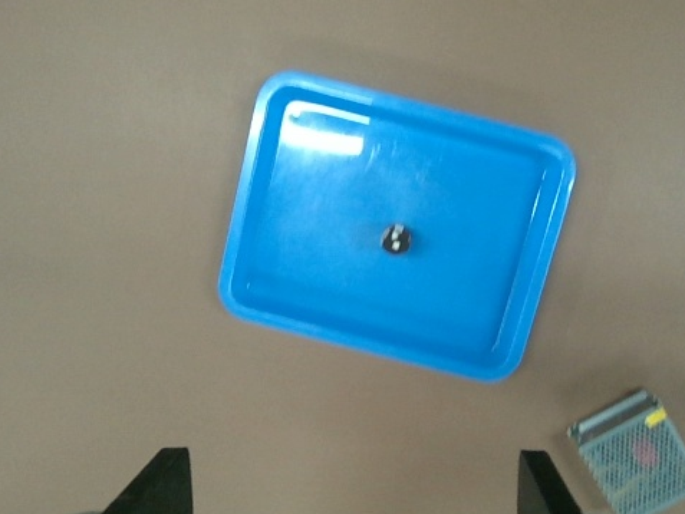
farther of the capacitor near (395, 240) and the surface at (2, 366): surface at (2, 366)
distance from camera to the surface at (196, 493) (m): 0.668
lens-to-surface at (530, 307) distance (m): 0.568
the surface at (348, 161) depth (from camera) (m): 0.599
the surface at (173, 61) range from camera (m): 0.608
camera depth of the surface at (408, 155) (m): 0.591
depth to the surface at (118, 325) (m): 0.651
